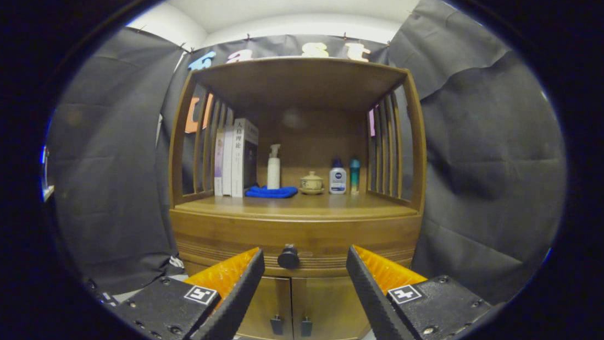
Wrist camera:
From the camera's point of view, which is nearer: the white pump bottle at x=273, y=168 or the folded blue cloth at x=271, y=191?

the folded blue cloth

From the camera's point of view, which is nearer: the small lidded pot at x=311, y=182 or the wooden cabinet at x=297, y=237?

the wooden cabinet

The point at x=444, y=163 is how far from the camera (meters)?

about 0.663 m

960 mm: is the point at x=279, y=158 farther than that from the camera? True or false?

false

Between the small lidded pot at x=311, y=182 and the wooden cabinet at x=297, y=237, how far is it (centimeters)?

about 30.3 cm

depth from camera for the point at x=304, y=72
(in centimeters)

about 38.2 cm

